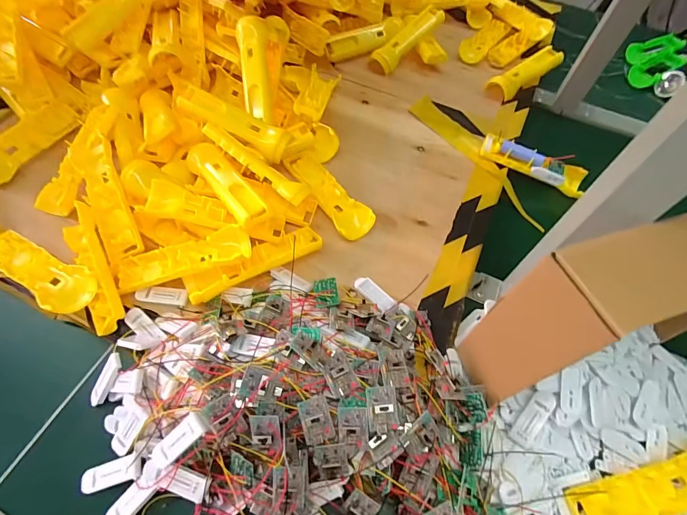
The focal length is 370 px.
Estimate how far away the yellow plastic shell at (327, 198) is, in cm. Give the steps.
Endpoints: (287, 160), (363, 236)
Physical size: about 14.8 cm
Size in pixels = sqrt((363 - 287)^2 + (236 - 160)^2) = 107 px
Depth = focal length * physical size / size in pixels = 370 * 14.8 / 107 = 51.2 cm
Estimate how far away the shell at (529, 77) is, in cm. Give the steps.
Endpoints: (492, 93), (563, 53)
Physical size: about 14.5 cm
Size in pixels = sqrt((563 - 492)^2 + (93 - 53)^2) = 81 px
Depth = focal length * physical size / size in pixels = 370 * 14.5 / 81 = 66.2 cm
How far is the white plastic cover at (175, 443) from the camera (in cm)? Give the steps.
Endpoints: (152, 461), (201, 417)
Physical size: about 5.8 cm
Size in pixels = sqrt((201 - 152)^2 + (461 - 417)^2) = 66 px
Depth = focal length * physical size / size in pixels = 370 * 5.8 / 66 = 32.5 cm
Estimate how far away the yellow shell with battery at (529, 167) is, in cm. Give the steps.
Endpoints: (481, 144), (581, 184)
Physical size: about 16.1 cm
Size in pixels = sqrt((581 - 481)^2 + (184 - 144)^2) = 108 px
Depth = focal length * physical size / size in pixels = 370 * 16.1 / 108 = 55.2 cm
